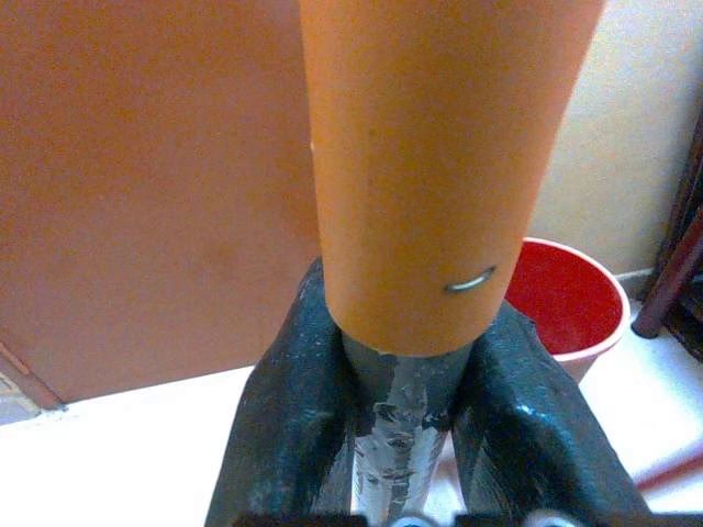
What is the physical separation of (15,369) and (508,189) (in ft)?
3.28

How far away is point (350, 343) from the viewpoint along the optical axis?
0.07 m

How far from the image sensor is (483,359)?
0.221 ft

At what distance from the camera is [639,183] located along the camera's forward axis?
80.9cm

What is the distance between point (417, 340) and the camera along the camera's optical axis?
61 mm

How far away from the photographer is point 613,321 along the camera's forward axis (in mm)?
696

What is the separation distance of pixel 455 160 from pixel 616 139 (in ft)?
2.70

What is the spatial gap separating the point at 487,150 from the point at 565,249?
77.3 cm

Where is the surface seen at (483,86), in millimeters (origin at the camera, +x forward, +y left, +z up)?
(54, -15, 22)

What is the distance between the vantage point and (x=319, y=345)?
0.219ft

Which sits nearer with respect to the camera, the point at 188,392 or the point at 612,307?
the point at 612,307

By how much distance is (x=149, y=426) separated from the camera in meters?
0.88

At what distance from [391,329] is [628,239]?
1.00 meters

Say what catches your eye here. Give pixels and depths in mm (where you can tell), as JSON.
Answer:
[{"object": "orange handle grip", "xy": [438, 153], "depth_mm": 59}, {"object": "cream wall", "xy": [643, 131]}, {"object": "red bucket", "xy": [567, 296]}, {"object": "grey metal broom shaft", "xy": [398, 423], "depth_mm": 73}, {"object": "pale floor", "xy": [122, 449], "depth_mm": 852}, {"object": "brown door", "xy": [142, 198]}]

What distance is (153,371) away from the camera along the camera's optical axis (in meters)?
0.89

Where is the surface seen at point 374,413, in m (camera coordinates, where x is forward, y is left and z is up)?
(0.072, -0.003, -0.024)

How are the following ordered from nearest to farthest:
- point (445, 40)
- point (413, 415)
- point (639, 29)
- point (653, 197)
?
point (445, 40) < point (413, 415) < point (639, 29) < point (653, 197)

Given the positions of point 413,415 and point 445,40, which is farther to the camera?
point 413,415
